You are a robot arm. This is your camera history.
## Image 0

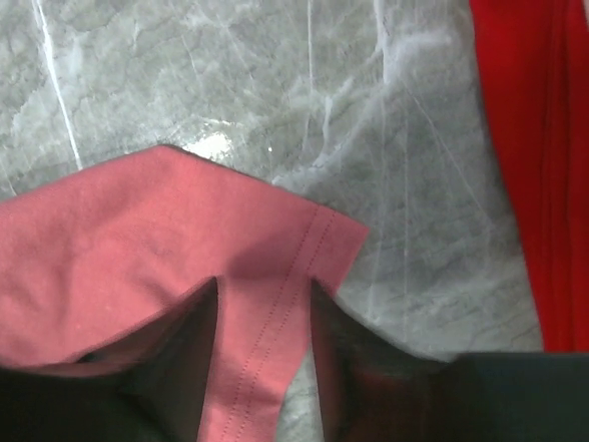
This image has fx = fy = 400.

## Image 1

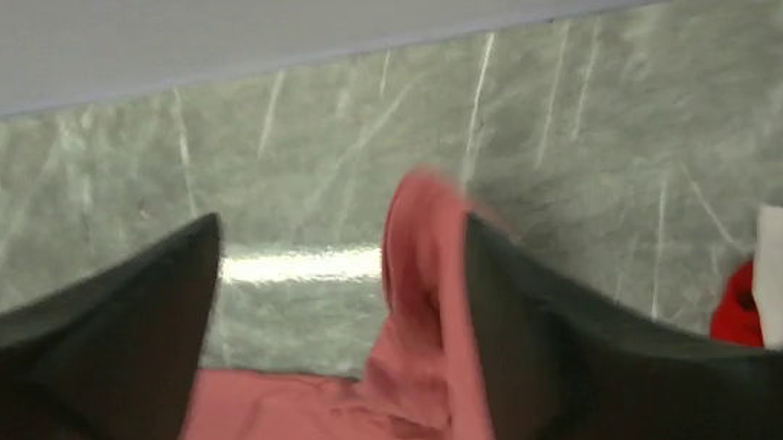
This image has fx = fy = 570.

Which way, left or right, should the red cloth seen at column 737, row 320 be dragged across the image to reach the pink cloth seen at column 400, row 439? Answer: left
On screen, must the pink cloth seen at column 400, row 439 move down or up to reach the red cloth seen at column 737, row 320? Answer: up
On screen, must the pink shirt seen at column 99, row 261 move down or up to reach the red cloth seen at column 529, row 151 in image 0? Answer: up
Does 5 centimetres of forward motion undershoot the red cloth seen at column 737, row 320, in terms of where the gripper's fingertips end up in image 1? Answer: No.
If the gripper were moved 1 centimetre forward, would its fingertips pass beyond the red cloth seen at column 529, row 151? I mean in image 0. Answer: No.
